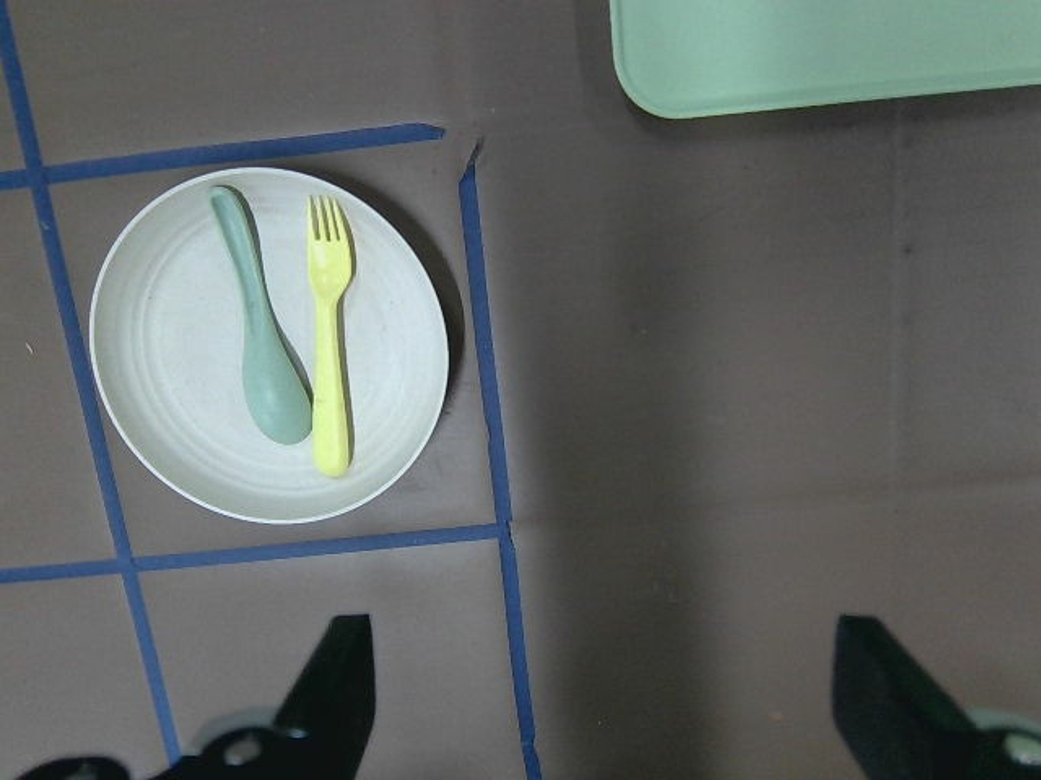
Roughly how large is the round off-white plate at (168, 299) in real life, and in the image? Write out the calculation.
Actual size ≈ 19.7 cm
Opposite edges: (90, 345), (446, 345)
Size in pixels = 446 − 90 = 356 px
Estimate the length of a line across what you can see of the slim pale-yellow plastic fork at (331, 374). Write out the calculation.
Actual size ≈ 15.8 cm
Opposite edges: (331, 197), (331, 475)
Size in pixels = 475 − 197 = 278 px
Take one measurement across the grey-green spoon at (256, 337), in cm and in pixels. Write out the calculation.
Actual size ≈ 14.6 cm
Opposite edges: (209, 193), (291, 442)
Size in pixels = √((291 − 209)² + (442 − 193)²) = 262 px
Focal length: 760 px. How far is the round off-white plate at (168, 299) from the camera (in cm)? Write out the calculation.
Depth = focal length × actual size ÷ size in pixels = 760 × 19.7 ÷ 356 = 42.1 cm
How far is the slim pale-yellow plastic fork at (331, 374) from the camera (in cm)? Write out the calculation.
Depth = focal length × actual size ÷ size in pixels = 760 × 15.8 ÷ 278 = 43.2 cm
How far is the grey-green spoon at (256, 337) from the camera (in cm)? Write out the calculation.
Depth = focal length × actual size ÷ size in pixels = 760 × 14.6 ÷ 262 = 42.4 cm
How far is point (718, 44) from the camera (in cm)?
39.8
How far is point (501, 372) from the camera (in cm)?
44.3
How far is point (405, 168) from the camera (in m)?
0.417
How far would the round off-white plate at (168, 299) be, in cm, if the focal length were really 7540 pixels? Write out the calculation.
Depth = focal length × actual size ÷ size in pixels = 7540 × 19.7 ÷ 356 = 417.2 cm
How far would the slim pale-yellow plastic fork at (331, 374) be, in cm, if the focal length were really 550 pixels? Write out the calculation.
Depth = focal length × actual size ÷ size in pixels = 550 × 15.8 ÷ 278 = 31.3 cm
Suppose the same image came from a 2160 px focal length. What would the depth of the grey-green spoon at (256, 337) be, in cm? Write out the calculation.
Depth = focal length × actual size ÷ size in pixels = 2160 × 14.6 ÷ 262 = 120.4 cm
